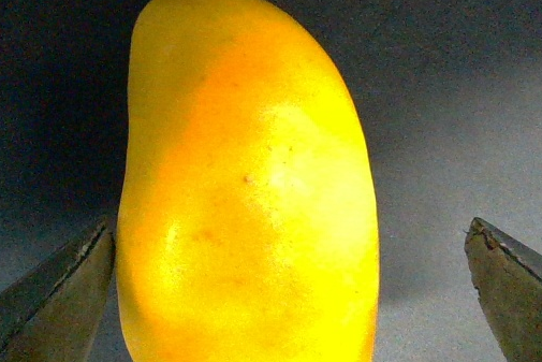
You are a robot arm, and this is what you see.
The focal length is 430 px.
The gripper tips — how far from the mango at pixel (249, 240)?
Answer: 2.0cm
